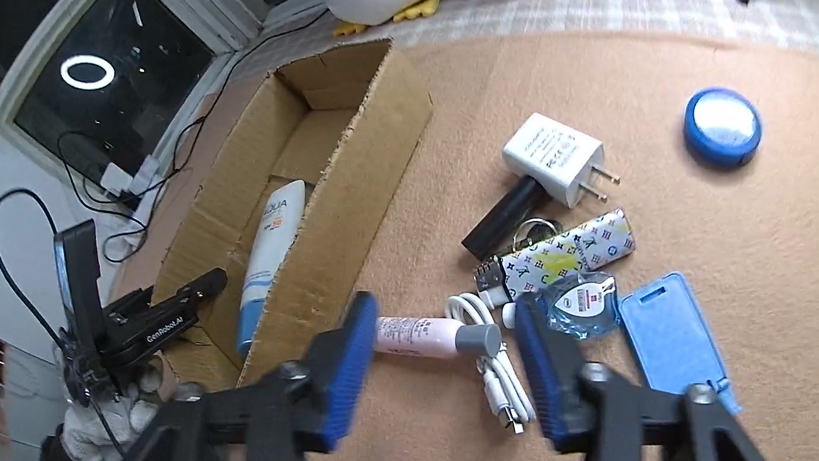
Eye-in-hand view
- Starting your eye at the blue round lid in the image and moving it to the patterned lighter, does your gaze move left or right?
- Left.
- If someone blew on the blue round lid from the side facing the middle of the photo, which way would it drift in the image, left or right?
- Right.
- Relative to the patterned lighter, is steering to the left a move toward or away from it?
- Away from.
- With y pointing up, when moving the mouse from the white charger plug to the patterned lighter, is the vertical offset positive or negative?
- Negative.
